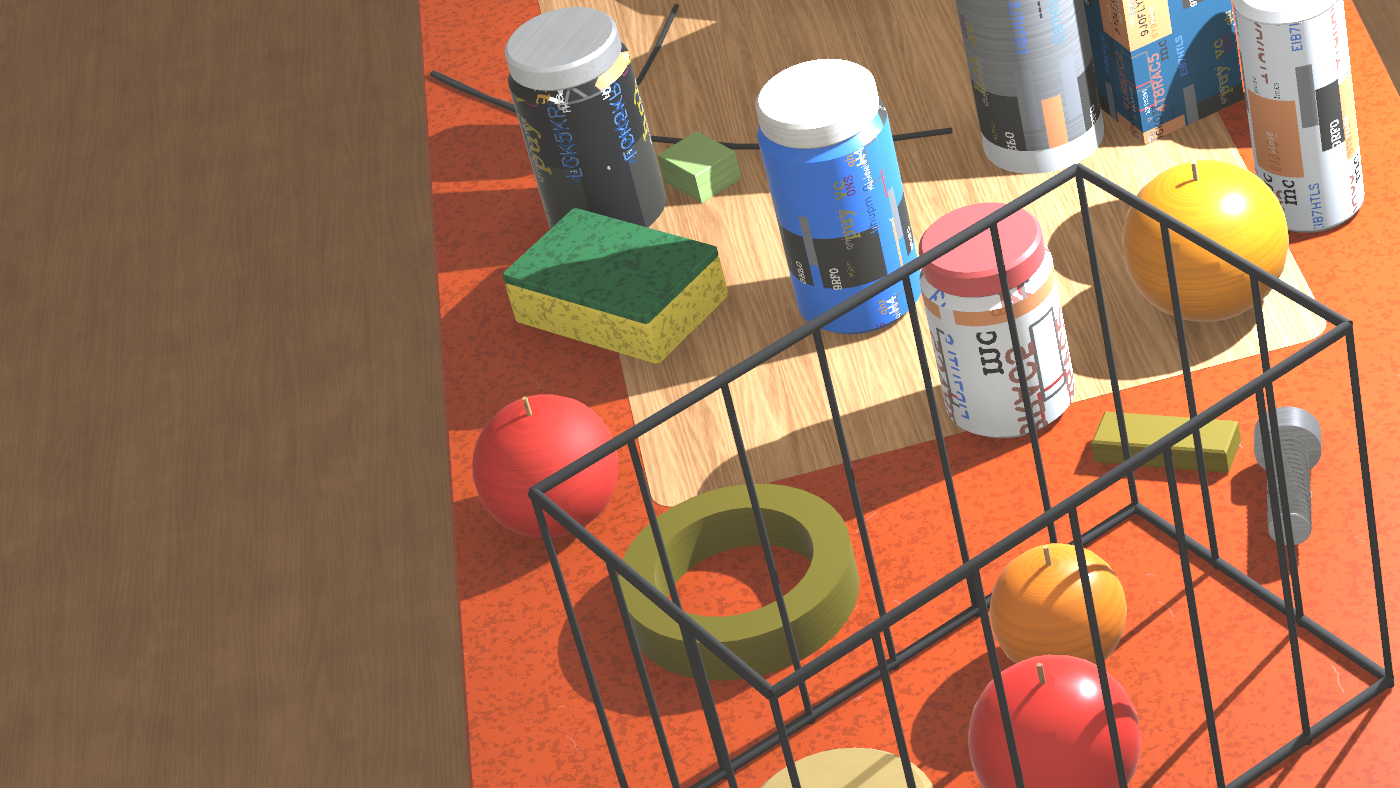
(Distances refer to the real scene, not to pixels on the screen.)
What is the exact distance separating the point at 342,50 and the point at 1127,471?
249.6 centimetres

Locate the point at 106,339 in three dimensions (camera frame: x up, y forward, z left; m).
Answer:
(0.054, 3.387, 0.584)

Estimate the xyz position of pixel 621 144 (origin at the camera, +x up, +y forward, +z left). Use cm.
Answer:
(13.3, 183.3, 4.2)

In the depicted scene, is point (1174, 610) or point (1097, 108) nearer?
point (1174, 610)

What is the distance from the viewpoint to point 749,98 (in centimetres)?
195.8

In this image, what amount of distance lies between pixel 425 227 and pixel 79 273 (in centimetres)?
36.5

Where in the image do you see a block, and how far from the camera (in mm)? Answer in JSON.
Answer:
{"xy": [699, 166], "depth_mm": 1880}

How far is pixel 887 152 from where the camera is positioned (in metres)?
1.711

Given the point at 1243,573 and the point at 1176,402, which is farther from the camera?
the point at 1176,402

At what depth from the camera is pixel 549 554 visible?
1.413 metres

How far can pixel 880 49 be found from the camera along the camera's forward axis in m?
1.970

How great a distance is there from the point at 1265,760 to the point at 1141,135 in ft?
1.571

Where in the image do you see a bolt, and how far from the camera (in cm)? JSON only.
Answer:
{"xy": [1297, 466], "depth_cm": 157.9}

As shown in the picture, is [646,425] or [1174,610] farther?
[1174,610]

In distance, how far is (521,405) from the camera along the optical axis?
1.667 m

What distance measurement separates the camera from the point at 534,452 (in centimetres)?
164.4

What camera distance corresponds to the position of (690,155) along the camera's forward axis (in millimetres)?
1891

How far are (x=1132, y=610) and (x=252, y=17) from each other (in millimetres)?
2425

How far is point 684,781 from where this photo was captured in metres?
1.533
